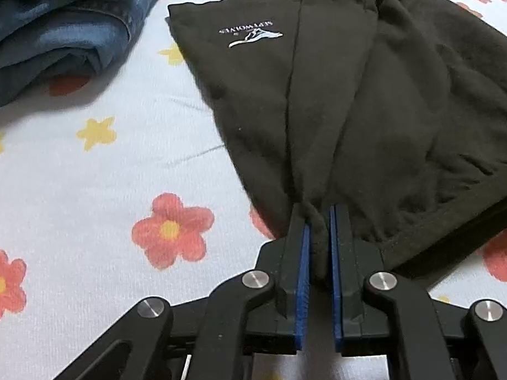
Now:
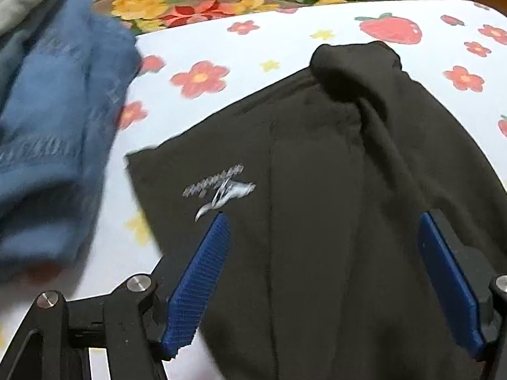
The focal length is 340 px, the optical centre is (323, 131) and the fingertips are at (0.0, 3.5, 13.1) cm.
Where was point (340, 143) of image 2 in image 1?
[358, 8]
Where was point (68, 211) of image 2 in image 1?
[117, 17]
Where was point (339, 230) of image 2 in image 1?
[354, 63]
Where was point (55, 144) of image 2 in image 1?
out of view
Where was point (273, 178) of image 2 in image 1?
[300, 27]
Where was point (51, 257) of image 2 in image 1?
[92, 44]
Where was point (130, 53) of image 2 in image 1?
out of view
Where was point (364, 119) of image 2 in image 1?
out of view
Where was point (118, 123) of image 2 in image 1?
out of view
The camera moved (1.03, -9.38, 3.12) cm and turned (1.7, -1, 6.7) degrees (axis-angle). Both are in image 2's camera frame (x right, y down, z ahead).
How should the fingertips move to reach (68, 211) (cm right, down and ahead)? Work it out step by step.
Match in image 1: (117, 17)
Lens distortion: too large to triangulate
Depth: about 14.7 cm
Right of the camera: about -14.3 cm
Down from the camera: about 4.5 cm
Offset = (right, down, depth) - fingertips = (-14.3, 4.5, 14.7) - (0.0, 3.5, 13.1) = (-14.3, 1.0, 1.6) cm
Between the fingers? no
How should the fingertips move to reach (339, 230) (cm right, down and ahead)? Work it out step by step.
Match in image 1: (354, 63)
Lens distortion: small
Without the rotation = (354, 63) rotated by (-1.7, 1, -6.7) degrees = (352, 70)
Parallax in y = 70 - 230 = -160 px
Pixels from centre = 70 - 131 = -61 px
Depth = (focal length * move down - pixels from centre * move ahead) / parallax = (340 * (-9.38) - (-61) * 3.12) / (-160) = (-3189.2 - (-190.32)) / (-160) = -2998.88 / (-160) = 18.7 cm
Right of the camera = (x - centre x) * depth / focal length = (339 - 323) * 18.7 / 340 = 0.9 cm
Down from the camera = (y - centre y) * depth / focal length = (230 - 131) * 18.7 / 340 = 5.4 cm
Offset = (right, down, depth) - fingertips = (0.9, 5.4, 18.7) - (0.0, 3.5, 13.1) = (0.9, 1.9, 5.6) cm
Between the fingers? no
